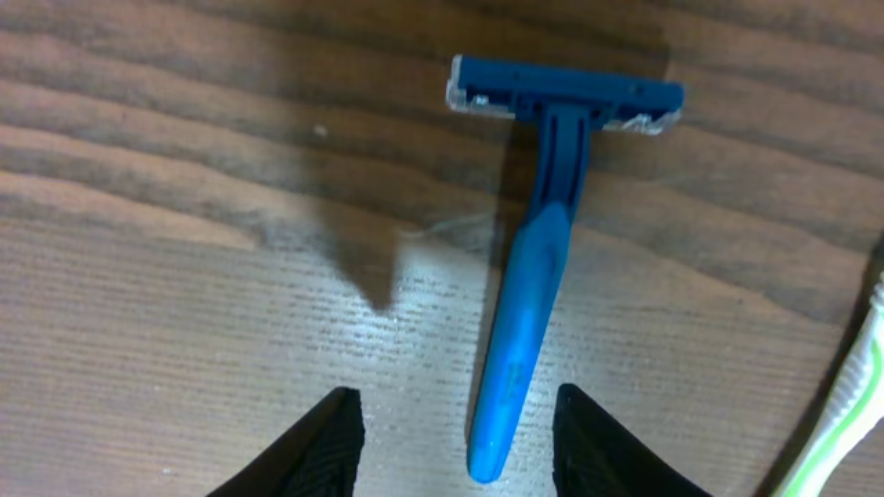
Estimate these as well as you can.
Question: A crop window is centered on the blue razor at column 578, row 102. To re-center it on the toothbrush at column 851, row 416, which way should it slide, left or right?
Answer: right

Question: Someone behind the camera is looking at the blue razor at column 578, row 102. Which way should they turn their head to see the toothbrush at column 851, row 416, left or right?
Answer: right

